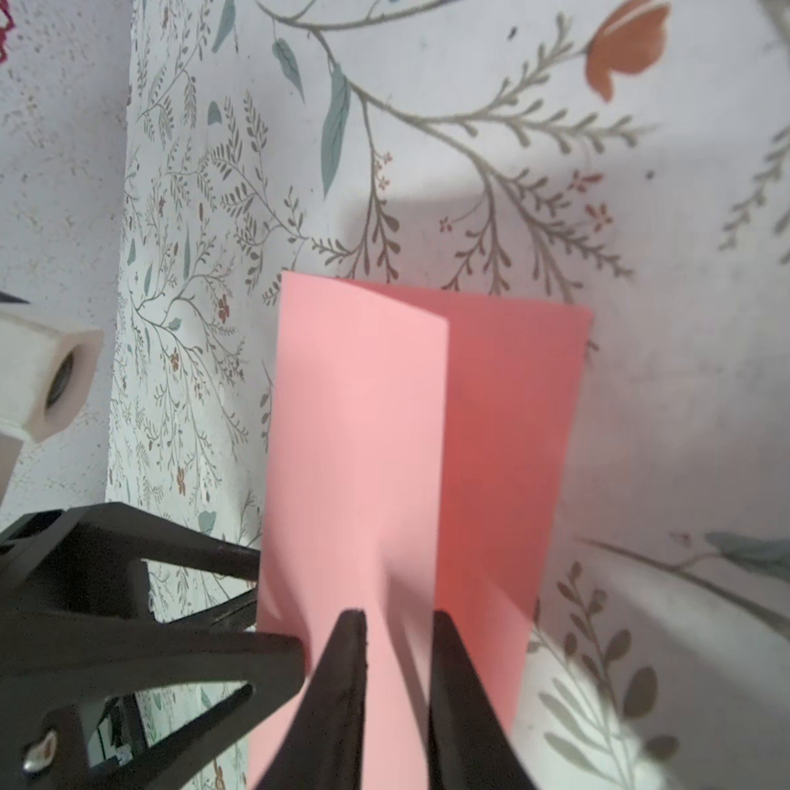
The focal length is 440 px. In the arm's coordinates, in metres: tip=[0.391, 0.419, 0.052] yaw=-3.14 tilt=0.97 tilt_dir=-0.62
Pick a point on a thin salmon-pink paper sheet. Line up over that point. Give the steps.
Thin salmon-pink paper sheet: at (361, 538)
Going straight down, the gripper lands at: (391, 636)
Offset right in the image ≈ -0.007 m
Offset up in the image ≈ 0.018 m
Image right, in the arm's axes = (cos(yaw), sin(yaw)) = (cos(-3.14), sin(-3.14)) = (-1.000, -0.002)
Image up, in the arm's axes = (-sin(yaw), cos(yaw)) = (0.002, -1.000)
Move = offset right · image right + offset up · image up = -0.007 · (-1.000, -0.002) + 0.018 · (0.002, -1.000) = (0.007, -0.018) m
Goal = tip + move = (0.391, 0.419) + (0.007, -0.018) = (0.398, 0.401) m
Length of the move = √(0.007² + (-0.018)²) = 0.019 m
Lined up to begin with (within 0.02 m)? 0.019 < 0.02, so yes
